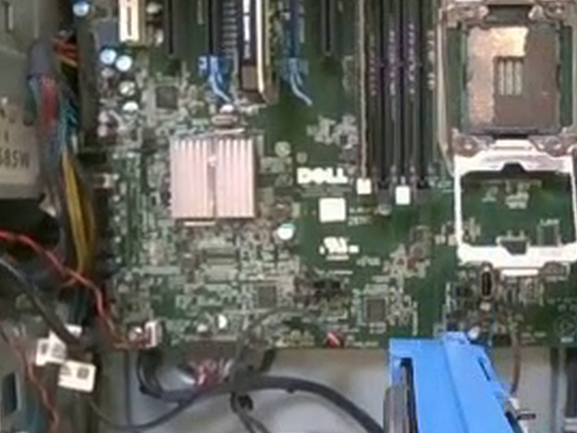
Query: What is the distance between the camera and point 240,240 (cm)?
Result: Its depth is about 46.6 centimetres.
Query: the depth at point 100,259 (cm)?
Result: Around 45.9 centimetres.
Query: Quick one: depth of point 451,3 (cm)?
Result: 44.8 centimetres or so.
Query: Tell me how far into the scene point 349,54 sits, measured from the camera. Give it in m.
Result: Close to 0.456 metres.
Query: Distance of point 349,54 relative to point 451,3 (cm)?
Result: They're about 5.9 centimetres apart.
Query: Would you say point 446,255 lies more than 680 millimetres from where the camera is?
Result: nope
